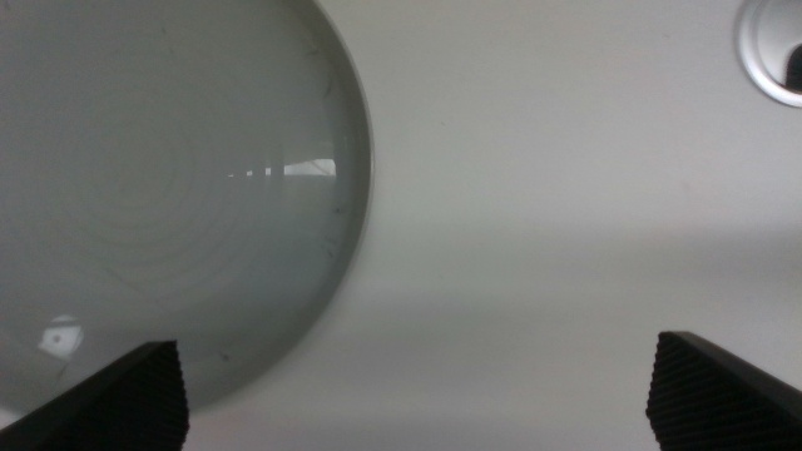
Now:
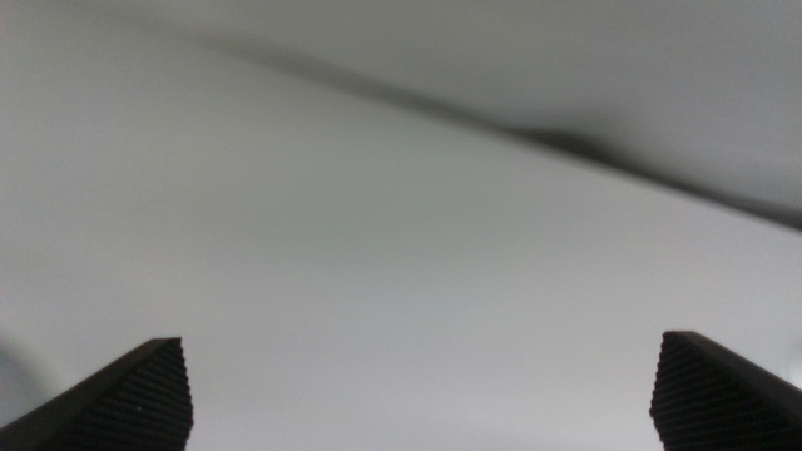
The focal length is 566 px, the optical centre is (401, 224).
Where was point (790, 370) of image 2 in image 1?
[749, 35]
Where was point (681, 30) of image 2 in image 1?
out of view
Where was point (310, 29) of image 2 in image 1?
out of view
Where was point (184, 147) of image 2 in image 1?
out of view
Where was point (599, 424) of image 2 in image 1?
[420, 180]
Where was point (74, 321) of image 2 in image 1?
out of view
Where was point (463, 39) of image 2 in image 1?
out of view
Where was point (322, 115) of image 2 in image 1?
out of view
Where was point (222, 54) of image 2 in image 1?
out of view
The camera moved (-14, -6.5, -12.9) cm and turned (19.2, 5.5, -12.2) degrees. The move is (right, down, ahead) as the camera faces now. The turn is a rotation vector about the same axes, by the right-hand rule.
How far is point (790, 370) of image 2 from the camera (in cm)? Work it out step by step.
In image 1: (749, 35)
Lens distortion: small
With the camera's turn undone = (749, 35) rotated by (-19.2, -5.5, 12.2) degrees = (679, 299)
Shift in x = 679 − 790 = -111 px
Pixels from centre = 679 − 401 = 278 px
Depth = (focal length × move right − pixels from centre × move ahead) / shift = (566 × (-14) − 278 × (-12.9)) / (-111) = (-7924 − (-3586.2)) / (-111) = -4337.8 / (-111) = 39.1 cm
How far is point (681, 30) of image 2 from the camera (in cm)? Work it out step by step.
In image 1: out of view, so can't triangulate
Depth by eye ≈ 27.3 cm
